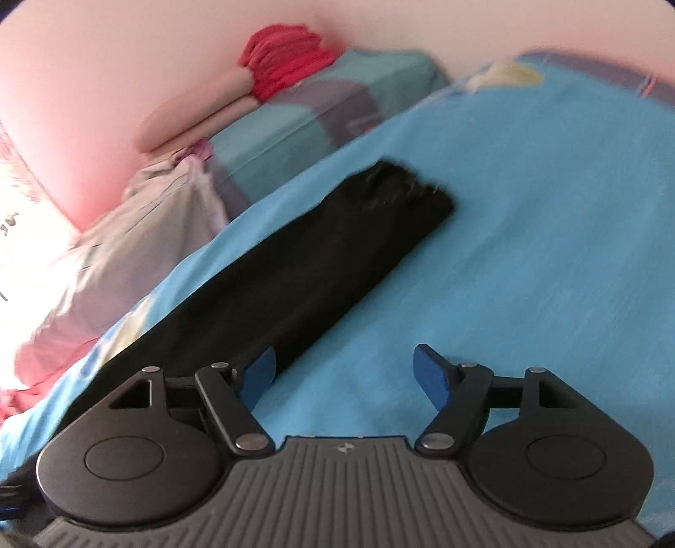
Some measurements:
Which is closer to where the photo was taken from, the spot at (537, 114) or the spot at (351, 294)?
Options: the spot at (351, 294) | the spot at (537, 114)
the spot at (351, 294)
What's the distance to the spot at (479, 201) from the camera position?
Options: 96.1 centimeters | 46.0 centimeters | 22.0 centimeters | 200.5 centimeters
22.0 centimeters
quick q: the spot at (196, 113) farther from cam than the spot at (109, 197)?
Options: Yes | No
No
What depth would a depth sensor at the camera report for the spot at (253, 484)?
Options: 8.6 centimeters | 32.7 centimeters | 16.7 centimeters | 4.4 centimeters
4.4 centimeters
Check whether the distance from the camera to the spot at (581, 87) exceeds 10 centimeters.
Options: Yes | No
Yes
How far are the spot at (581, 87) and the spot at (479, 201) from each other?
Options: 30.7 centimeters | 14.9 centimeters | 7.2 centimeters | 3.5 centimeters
30.7 centimeters
